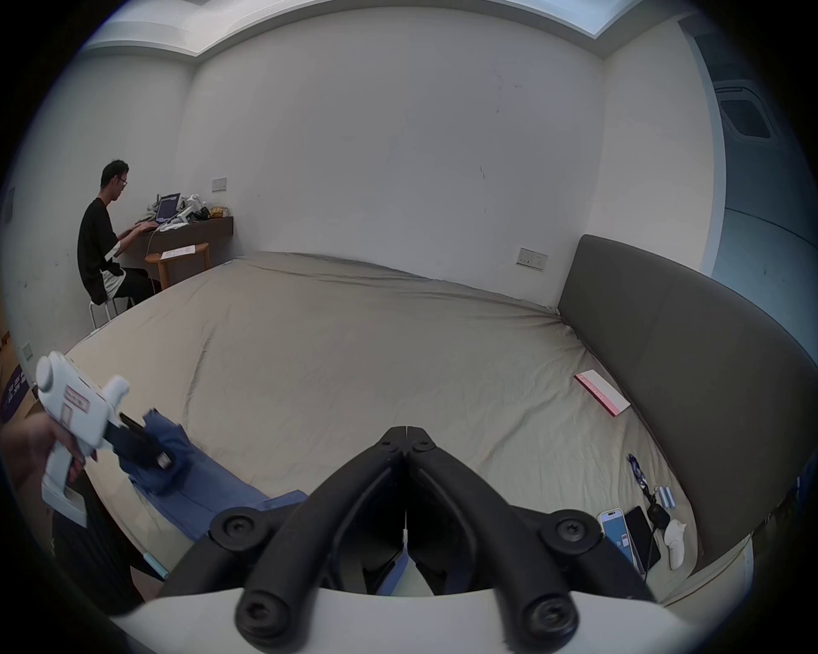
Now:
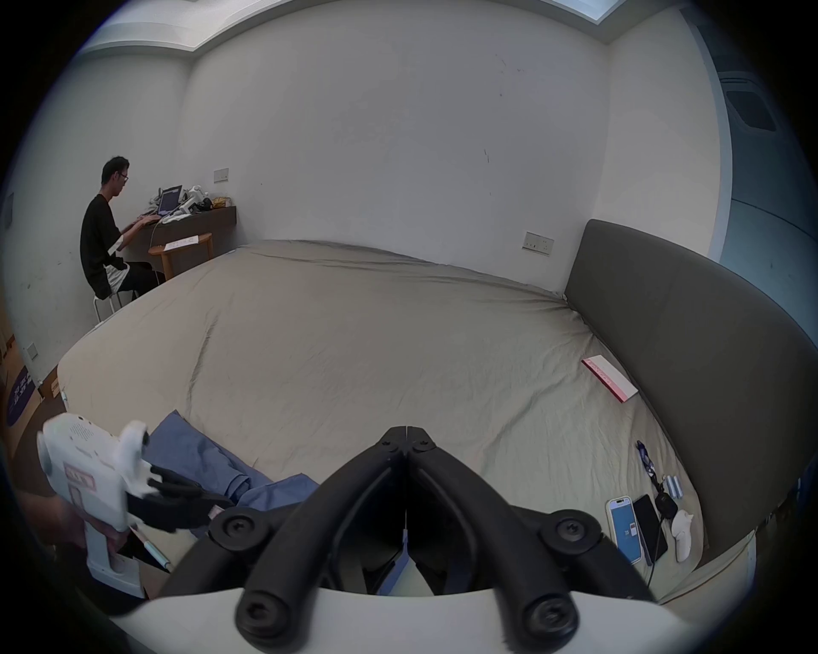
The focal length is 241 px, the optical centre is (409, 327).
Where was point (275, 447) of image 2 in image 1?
[272, 463]
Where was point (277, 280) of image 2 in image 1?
[273, 294]
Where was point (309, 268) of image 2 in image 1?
[305, 282]
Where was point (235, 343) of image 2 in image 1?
[231, 358]
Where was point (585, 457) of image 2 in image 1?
[577, 472]
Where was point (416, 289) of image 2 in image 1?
[411, 305]
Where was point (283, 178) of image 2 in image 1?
[281, 190]
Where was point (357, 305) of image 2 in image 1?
[352, 321]
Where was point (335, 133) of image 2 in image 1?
[333, 146]
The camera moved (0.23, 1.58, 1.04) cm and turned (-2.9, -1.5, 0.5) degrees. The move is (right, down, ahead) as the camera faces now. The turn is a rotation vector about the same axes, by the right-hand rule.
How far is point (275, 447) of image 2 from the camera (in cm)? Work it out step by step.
Match in image 1: (272, 463)
Lens distortion: too large to triangulate
Depth by eye ≈ 33.0 cm
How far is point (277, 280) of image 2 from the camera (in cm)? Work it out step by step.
Match in image 1: (273, 294)
Lens distortion: too large to triangulate
Depth by eye ≈ 87.2 cm
